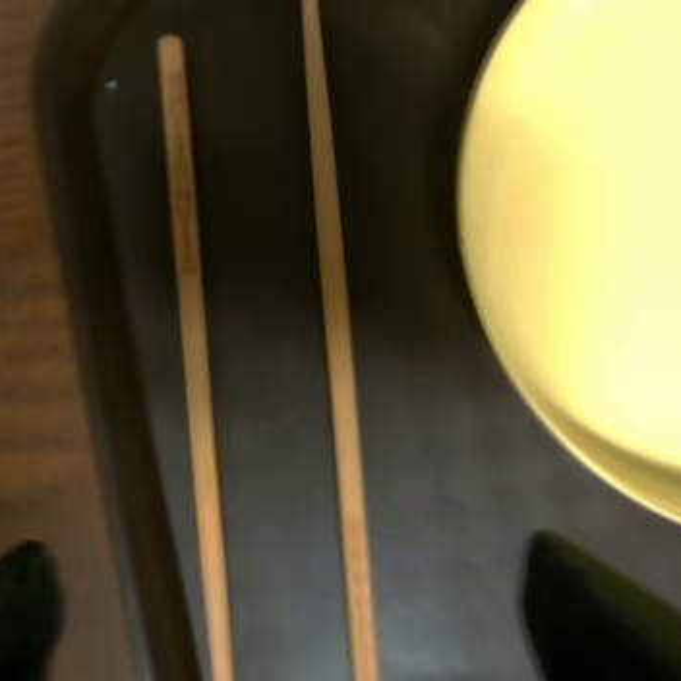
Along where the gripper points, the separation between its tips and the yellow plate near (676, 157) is 0.12 m.
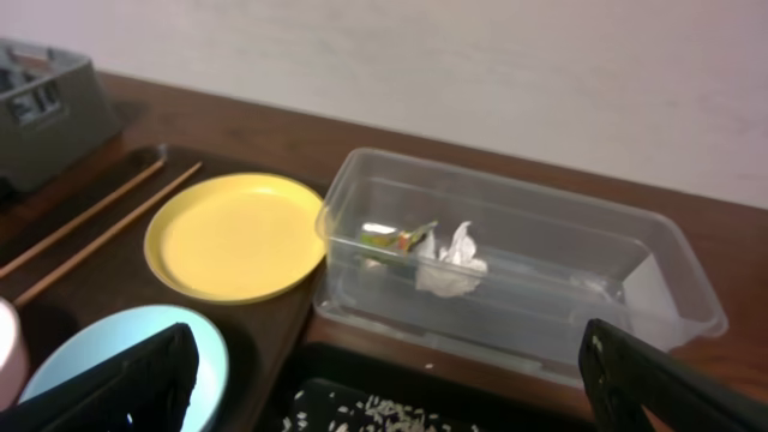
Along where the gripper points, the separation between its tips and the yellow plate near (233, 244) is 0.29 m.
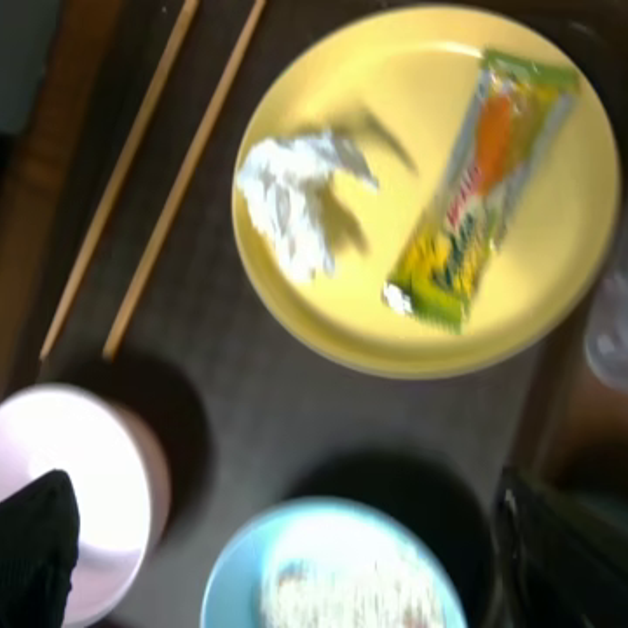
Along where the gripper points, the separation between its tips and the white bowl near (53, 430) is 0.20 m.
